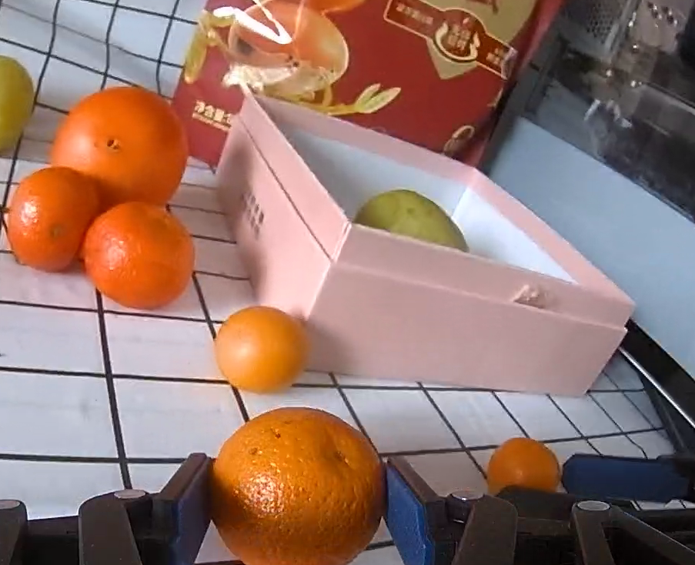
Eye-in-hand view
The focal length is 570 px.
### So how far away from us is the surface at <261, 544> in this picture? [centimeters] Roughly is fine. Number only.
12

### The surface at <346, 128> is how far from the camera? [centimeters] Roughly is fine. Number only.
40

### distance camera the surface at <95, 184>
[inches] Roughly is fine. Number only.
9

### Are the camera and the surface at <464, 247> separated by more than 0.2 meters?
yes

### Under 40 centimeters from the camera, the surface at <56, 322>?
yes

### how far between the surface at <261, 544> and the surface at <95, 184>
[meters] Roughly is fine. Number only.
0.17

